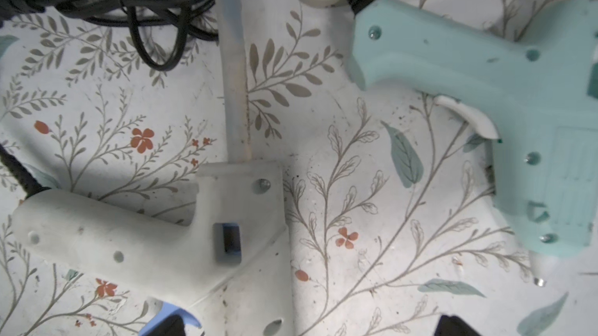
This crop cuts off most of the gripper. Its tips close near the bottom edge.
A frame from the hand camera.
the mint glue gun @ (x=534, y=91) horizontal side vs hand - right
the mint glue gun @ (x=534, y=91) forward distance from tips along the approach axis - 50 millimeters
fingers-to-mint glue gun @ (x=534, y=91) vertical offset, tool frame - up: 70 millimeters
